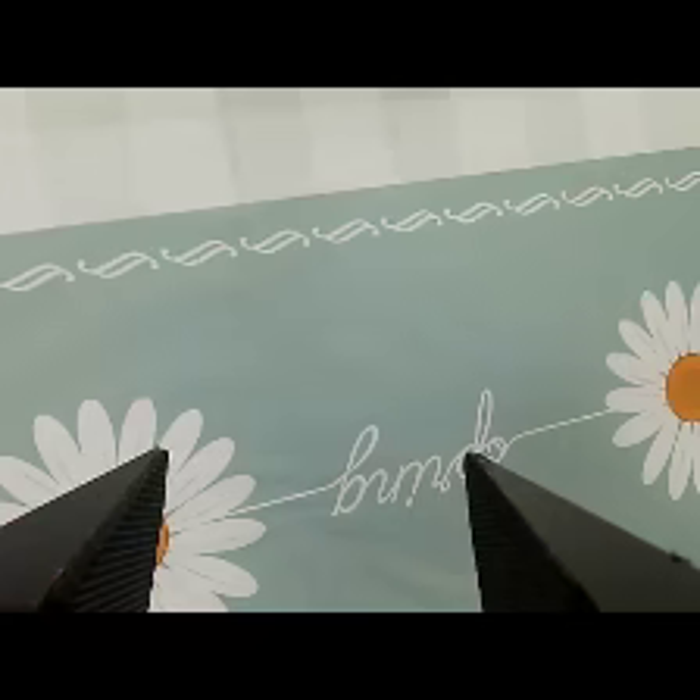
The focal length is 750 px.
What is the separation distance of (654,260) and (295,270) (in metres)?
0.208

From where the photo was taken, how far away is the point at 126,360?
0.314 metres

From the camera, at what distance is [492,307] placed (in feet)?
1.236

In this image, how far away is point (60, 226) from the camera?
306mm

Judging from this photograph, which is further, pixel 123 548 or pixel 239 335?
pixel 239 335

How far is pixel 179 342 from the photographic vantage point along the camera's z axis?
1.057 feet

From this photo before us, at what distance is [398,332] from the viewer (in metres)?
0.358

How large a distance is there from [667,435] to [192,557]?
26.5 cm

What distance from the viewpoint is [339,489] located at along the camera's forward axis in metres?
0.346

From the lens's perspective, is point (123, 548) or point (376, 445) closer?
point (123, 548)

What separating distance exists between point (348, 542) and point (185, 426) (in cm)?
9.3

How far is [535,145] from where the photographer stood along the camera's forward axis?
0.388m

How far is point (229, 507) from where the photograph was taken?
32.8cm

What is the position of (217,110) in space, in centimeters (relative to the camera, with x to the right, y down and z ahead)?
(-4.8, -11.1, 33.0)

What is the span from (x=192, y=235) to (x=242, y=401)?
0.247 feet

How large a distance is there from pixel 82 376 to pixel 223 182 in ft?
0.339

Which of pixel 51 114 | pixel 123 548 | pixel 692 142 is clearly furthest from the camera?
pixel 692 142

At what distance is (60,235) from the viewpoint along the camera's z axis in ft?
1.004

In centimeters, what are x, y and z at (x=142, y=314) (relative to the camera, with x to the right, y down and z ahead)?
(-7.7, -2.0, 31.7)

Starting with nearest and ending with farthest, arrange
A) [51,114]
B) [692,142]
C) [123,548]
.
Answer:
1. [123,548]
2. [51,114]
3. [692,142]

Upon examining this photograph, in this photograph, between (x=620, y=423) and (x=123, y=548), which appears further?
(x=620, y=423)

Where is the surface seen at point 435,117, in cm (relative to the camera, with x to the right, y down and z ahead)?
(5.4, -12.0, 36.8)

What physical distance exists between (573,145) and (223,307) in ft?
0.685
